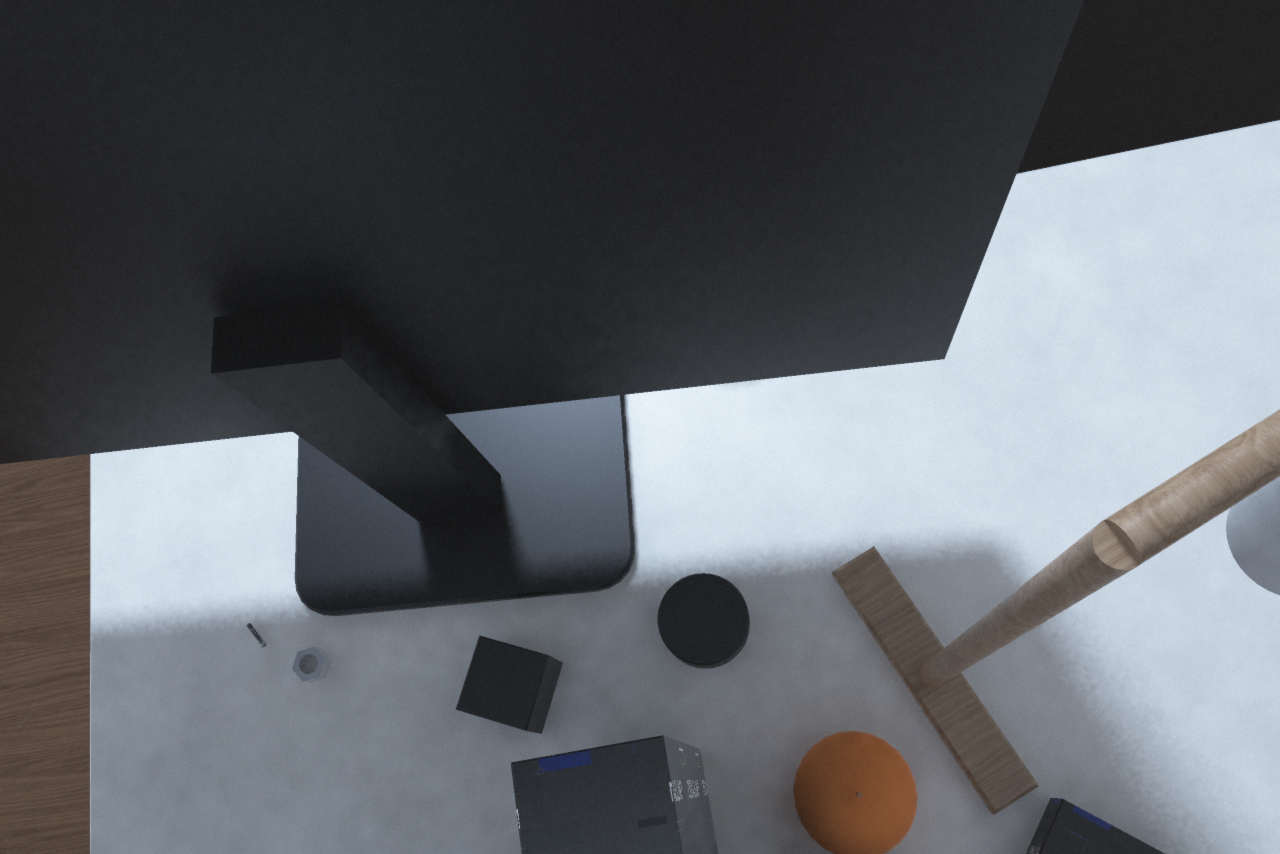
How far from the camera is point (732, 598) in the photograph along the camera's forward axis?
650mm

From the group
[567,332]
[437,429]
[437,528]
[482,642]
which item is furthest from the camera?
[437,528]

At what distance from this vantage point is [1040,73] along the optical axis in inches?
13.30

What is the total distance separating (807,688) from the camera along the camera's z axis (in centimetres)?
65.1

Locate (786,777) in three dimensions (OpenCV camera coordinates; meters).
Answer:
(0.085, 0.204, 0.637)

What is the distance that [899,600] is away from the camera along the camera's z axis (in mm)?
648

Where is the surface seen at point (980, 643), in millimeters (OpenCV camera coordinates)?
(140, 89, 450)

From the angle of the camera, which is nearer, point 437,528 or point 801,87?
point 801,87

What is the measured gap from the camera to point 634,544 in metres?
0.684

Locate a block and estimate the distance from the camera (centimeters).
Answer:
[509, 685], 62.9 centimeters

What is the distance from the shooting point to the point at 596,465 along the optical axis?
69.9cm

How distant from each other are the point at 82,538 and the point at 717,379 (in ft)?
4.865

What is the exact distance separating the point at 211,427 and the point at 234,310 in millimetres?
153

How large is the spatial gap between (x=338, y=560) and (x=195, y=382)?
207 millimetres

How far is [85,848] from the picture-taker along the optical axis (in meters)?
1.572

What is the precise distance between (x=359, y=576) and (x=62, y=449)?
18.7 cm

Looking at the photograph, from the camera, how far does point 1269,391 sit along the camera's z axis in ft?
2.201

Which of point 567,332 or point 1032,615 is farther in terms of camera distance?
point 567,332

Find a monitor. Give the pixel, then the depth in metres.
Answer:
(482, 242), 0.414 metres
